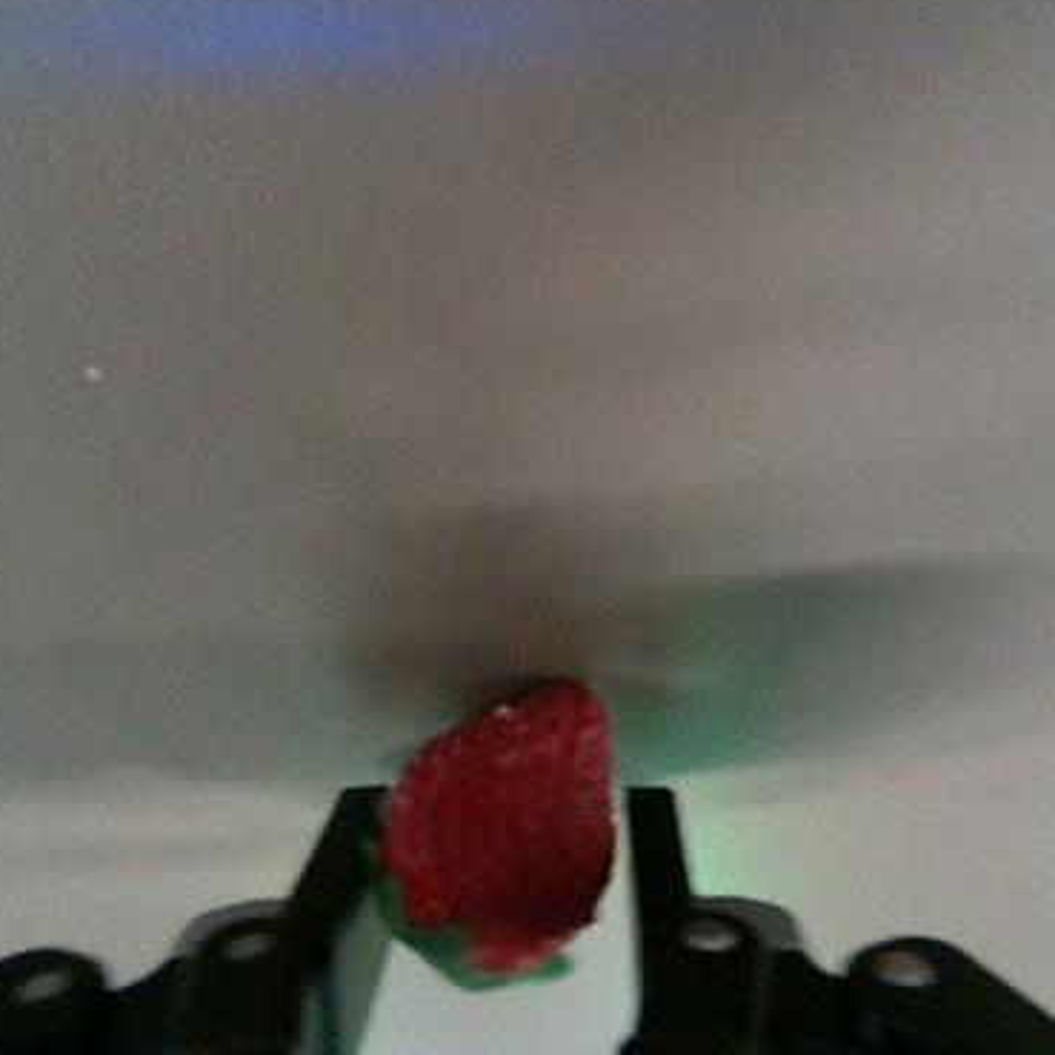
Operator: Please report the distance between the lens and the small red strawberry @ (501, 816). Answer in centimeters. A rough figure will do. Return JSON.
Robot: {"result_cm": 13}
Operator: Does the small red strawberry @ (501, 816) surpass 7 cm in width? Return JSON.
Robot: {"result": false}
